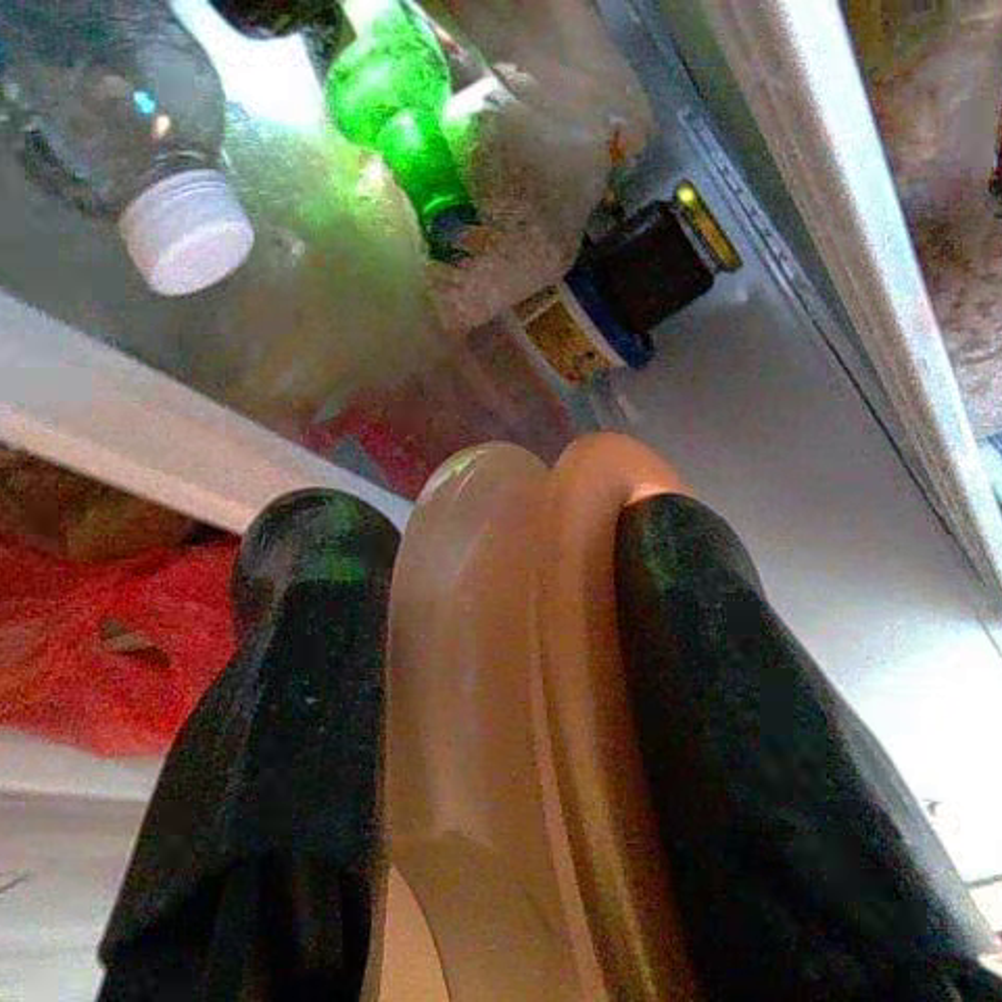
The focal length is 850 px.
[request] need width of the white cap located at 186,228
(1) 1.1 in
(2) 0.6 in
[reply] 1
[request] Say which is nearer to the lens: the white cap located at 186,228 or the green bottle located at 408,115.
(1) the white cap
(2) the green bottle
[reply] 1
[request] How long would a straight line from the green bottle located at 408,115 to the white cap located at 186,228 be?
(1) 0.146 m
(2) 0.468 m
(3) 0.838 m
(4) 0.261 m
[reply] 4
